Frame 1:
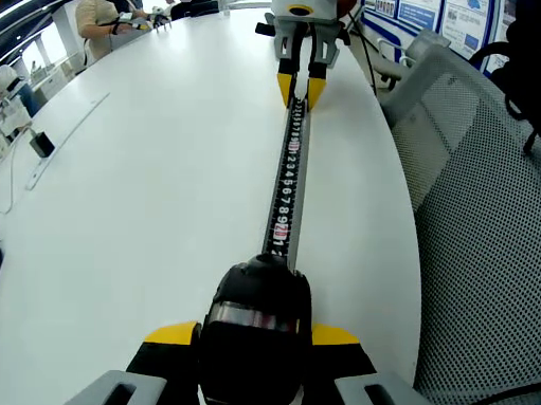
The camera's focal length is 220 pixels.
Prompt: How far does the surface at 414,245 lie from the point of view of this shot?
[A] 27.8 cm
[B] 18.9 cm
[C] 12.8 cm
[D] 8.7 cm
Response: [B]

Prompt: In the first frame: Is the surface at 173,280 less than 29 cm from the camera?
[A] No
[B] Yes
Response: [B]

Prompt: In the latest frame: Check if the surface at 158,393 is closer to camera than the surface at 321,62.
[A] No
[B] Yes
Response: [B]

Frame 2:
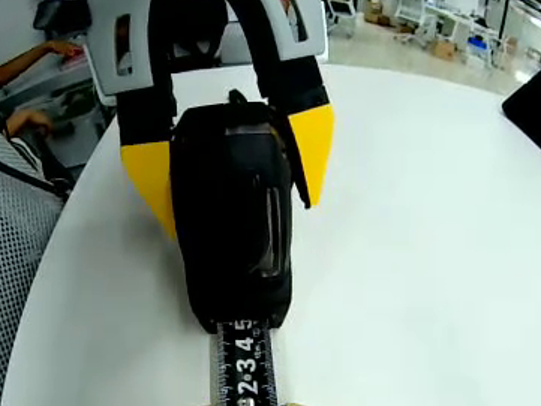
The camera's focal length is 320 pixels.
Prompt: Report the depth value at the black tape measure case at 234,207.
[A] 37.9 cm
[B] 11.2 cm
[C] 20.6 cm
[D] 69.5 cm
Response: [B]

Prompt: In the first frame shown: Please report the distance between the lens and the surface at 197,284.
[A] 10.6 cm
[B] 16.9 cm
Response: [B]

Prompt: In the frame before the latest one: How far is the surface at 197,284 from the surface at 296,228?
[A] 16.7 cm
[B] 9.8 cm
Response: [B]

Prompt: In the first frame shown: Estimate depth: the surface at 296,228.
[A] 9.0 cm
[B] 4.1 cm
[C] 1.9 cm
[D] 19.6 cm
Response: [D]

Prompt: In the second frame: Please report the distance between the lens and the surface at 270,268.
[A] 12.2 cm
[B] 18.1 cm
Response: [A]

